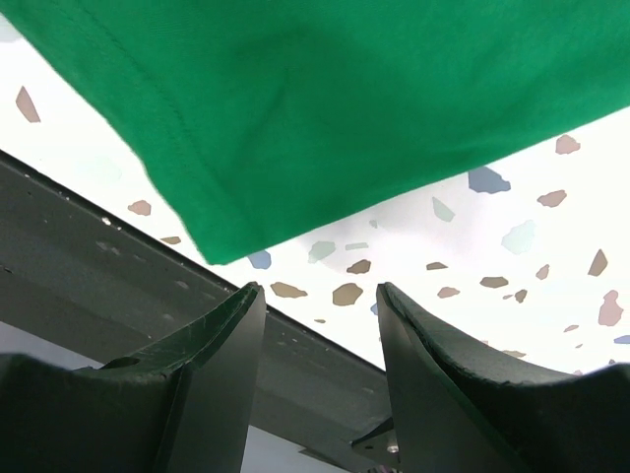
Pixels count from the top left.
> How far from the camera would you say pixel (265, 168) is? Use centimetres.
15.6 centimetres
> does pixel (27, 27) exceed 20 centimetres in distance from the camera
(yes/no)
no
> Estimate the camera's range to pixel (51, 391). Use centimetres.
3.8 centimetres
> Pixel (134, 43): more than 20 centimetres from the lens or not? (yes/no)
no
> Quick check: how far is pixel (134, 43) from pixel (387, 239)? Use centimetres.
12.4 centimetres
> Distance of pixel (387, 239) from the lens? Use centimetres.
17.8 centimetres
